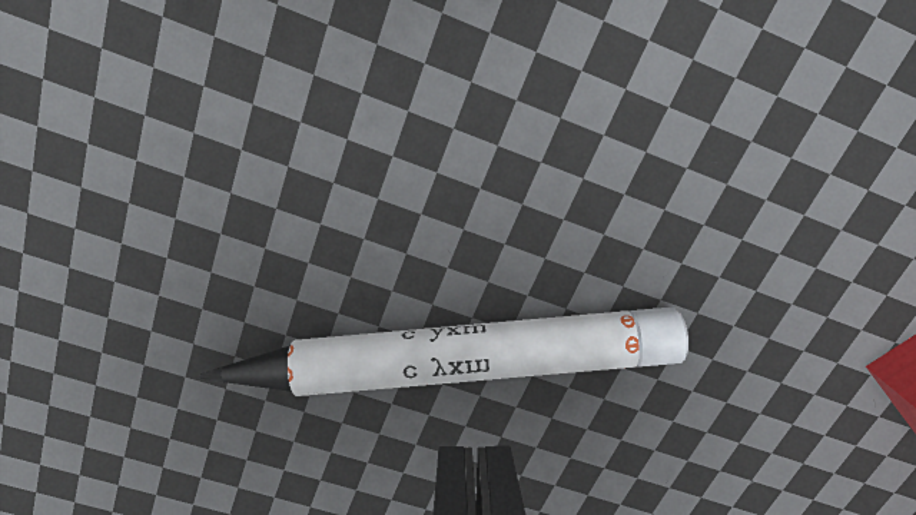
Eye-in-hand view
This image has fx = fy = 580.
Operator question: how far should I jog the arm left/right and up/down to center on the marker? -> left: 0.0 centimetres / up: 0.4 centimetres
fingers -> the surface at 910,125: lateral, vertical, depth? -> right: 12.4 centimetres / up: 6.7 centimetres / forward: 6.4 centimetres
How far ahead of the fingertips is the marker, measured along the gripper's pointing direction? -> 4.8 centimetres
The surface at 906,189 closer than 7 centimetres to the fingertips? Write 1 for yes and 0 for no. -> 0
how far in front of the tool tip is the surface at 513,411, along the approach -> 6.4 centimetres
